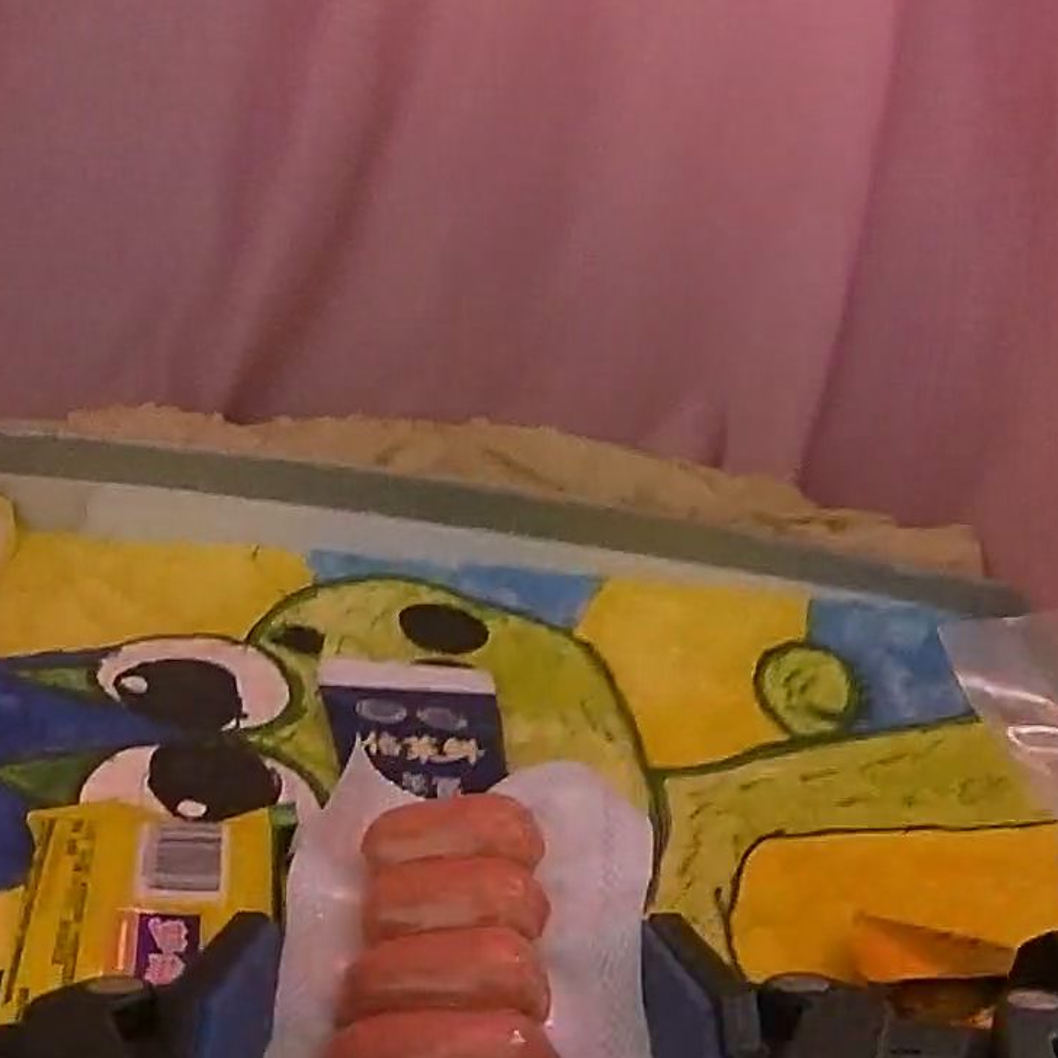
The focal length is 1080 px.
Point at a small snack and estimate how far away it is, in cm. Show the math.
Position in the image: (461, 971)
Endpoints: (345, 977), (544, 972)
Size in pixels = √((544 − 345)² + (977 − 972)²) = 199 px
Actual size ≈ 2.7 cm
Depth = focal length × actual size / size in pixels = 1080 × 2.7 / 199 = 14.7 cm
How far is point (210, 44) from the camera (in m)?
0.36
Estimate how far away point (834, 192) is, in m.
0.37
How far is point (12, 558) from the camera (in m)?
0.30
